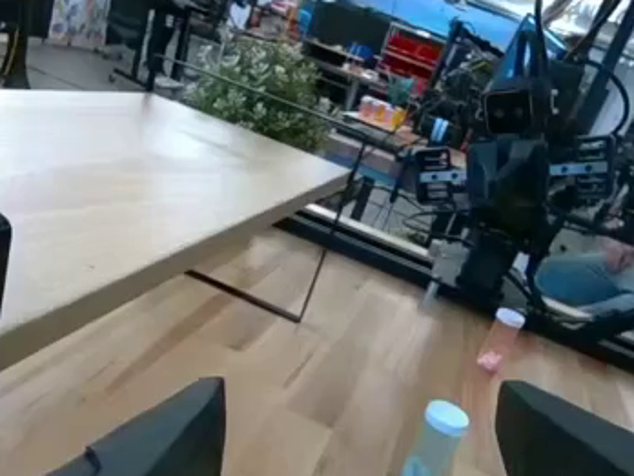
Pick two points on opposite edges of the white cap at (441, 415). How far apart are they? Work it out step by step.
Physical size ≈ 2.6 cm
Edge pixels: (426, 408), (467, 428)
Size in pixels = √((467 − 426)² + (428 − 408)²) = 46 px
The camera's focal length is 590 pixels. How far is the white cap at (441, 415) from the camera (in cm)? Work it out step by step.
Distance = focal length × physical size / size in pixels = 590 × 2.6 / 46 = 33.3 cm
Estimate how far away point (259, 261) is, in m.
0.650
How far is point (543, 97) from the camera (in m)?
0.551
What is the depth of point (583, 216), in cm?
52.9
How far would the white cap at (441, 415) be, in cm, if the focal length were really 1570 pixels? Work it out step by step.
Distance = focal length × physical size / size in pixels = 1570 × 2.6 / 46 = 88.7 cm
